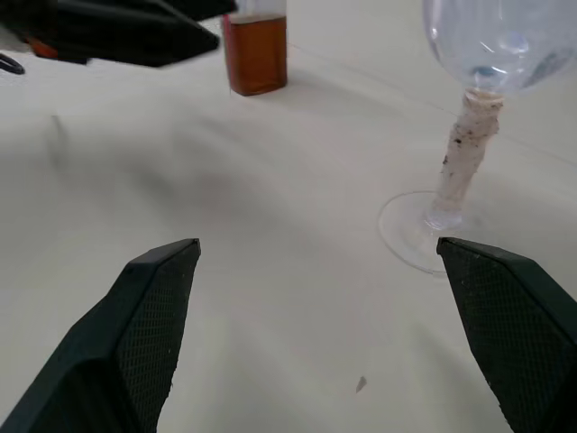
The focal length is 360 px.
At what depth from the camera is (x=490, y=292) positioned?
3.06 inches

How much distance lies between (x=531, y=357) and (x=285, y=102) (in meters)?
0.290

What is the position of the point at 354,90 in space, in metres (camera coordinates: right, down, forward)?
(0.066, -0.121, 0.334)

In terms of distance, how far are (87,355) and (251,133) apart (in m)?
0.239

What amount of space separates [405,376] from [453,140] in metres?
0.106

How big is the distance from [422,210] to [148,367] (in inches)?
6.83

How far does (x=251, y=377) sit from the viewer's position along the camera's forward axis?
0.410 ft

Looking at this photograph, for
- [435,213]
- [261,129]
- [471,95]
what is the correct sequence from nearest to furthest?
1. [471,95]
2. [435,213]
3. [261,129]

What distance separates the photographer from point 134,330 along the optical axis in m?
0.063

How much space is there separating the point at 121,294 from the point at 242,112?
0.864 ft

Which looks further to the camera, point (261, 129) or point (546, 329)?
point (261, 129)

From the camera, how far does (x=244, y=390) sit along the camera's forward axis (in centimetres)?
12.0

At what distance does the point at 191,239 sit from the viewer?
0.336 feet

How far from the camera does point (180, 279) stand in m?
0.088

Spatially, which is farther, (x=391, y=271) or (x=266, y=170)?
(x=266, y=170)

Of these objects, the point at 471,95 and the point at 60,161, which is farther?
the point at 60,161

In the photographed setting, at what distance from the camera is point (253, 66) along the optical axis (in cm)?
32.2

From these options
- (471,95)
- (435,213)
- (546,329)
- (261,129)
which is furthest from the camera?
(261,129)

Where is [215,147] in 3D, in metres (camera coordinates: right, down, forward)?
(-0.052, -0.053, 0.264)

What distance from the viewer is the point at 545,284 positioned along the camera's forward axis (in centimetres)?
6.8

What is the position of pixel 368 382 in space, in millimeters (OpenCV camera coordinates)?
(31, 60, 130)

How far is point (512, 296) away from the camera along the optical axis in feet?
0.230

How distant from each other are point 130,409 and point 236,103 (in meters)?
0.297
